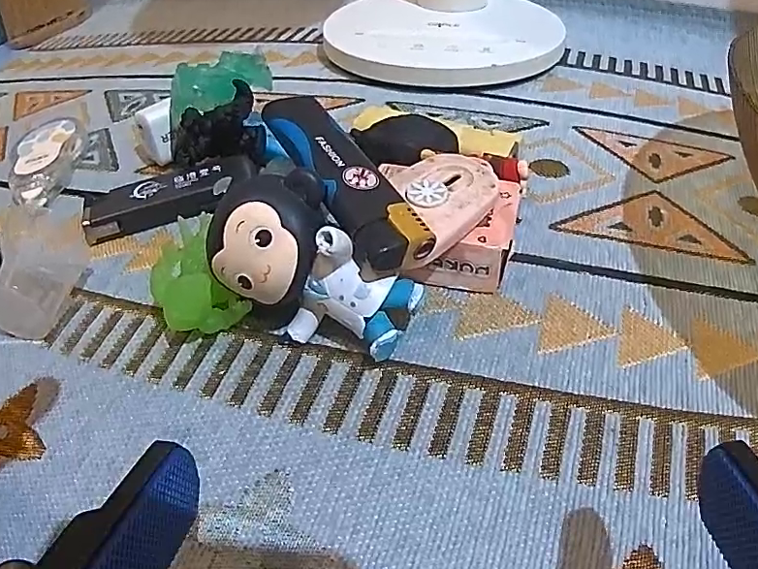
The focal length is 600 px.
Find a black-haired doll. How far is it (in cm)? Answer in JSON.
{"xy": [272, 246], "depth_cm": 16.4}
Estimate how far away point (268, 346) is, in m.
0.188
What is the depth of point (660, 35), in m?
0.393
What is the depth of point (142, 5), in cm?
47.7
